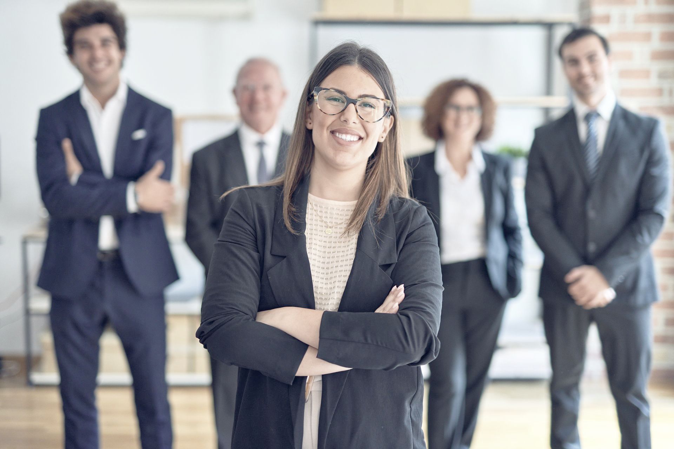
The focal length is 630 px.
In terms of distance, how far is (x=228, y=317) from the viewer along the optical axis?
1.44 metres

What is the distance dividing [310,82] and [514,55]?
315 centimetres

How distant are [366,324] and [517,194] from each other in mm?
2988

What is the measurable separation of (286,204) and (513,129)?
3230 mm

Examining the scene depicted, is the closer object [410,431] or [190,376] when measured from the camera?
[410,431]

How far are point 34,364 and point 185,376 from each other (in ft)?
3.63

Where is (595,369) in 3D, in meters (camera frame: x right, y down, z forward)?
(1.71, 0.96, 4.14)

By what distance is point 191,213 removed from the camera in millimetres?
2623

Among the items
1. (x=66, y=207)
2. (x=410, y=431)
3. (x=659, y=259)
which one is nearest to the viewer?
(x=410, y=431)

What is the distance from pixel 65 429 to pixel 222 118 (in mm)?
2428

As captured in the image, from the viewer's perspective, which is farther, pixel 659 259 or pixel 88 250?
pixel 659 259

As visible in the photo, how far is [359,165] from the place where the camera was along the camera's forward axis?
1.60 m

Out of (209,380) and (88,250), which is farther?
(209,380)

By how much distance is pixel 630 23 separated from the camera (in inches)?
151

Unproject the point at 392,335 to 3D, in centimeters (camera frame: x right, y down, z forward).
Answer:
(12, 25, 140)

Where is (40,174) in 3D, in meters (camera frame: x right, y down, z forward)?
(-1.16, -0.20, 2.46)

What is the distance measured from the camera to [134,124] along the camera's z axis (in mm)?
2500

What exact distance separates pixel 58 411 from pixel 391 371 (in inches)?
107

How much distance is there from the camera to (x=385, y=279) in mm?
1519

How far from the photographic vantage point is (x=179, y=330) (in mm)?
3941

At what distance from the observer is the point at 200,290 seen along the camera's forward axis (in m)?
4.43

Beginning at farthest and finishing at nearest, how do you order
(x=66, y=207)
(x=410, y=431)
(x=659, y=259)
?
(x=659, y=259) → (x=66, y=207) → (x=410, y=431)

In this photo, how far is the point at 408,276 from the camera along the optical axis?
153 centimetres
